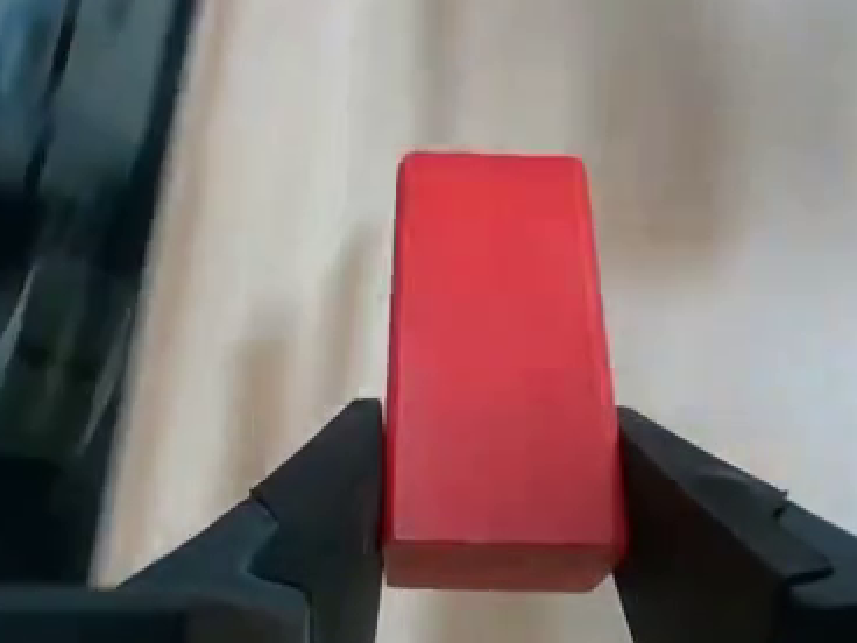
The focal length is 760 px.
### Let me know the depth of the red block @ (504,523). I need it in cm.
Roughly 8.6cm.

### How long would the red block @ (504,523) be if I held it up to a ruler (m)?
Best guess, 0.061m.

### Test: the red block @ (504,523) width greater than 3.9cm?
no

